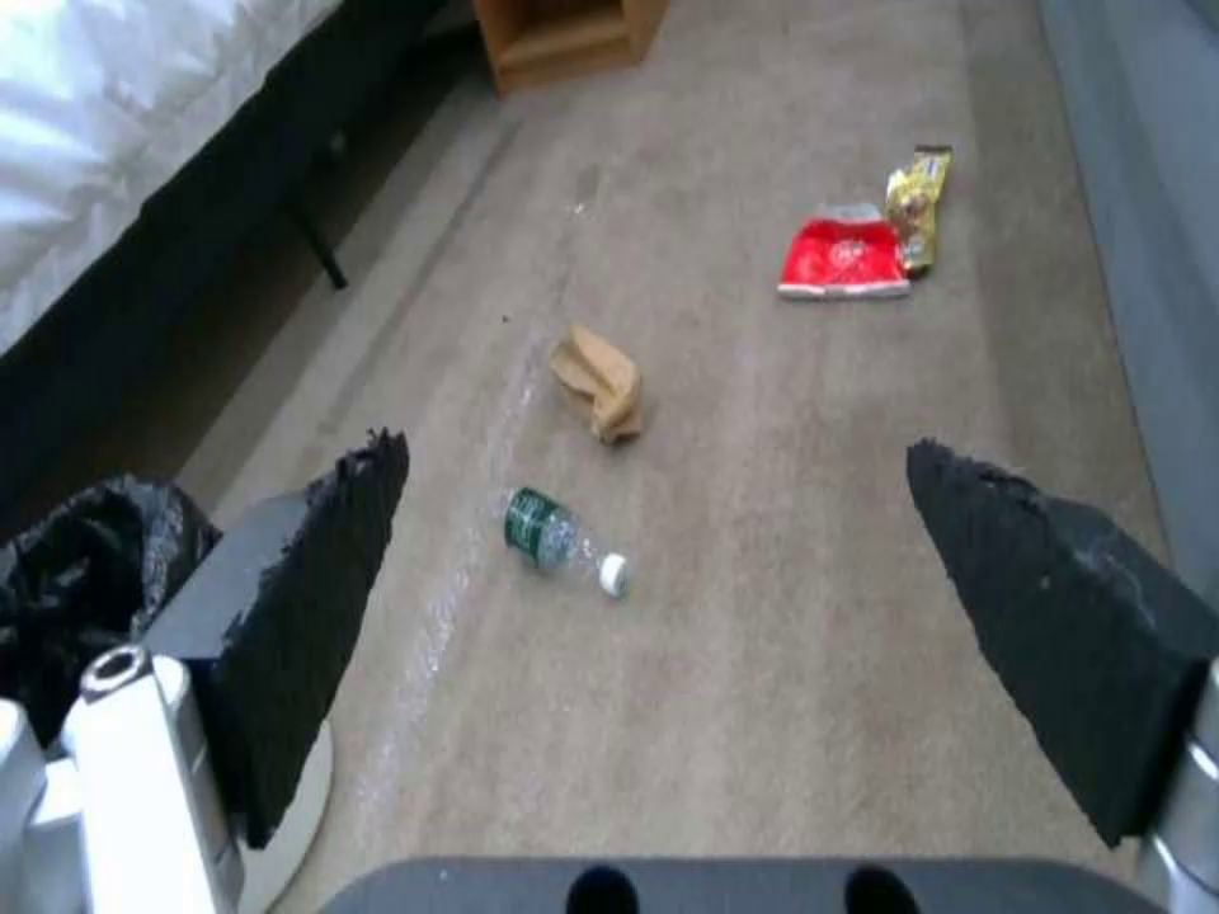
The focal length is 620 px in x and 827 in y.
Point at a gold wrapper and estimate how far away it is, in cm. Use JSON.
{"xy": [919, 202], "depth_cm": 87.9}
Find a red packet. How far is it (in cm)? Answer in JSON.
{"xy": [841, 254], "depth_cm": 84.0}
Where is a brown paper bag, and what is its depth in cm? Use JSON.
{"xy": [599, 381], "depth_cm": 80.1}
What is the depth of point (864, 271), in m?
0.820
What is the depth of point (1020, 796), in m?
0.476
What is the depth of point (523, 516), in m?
0.697
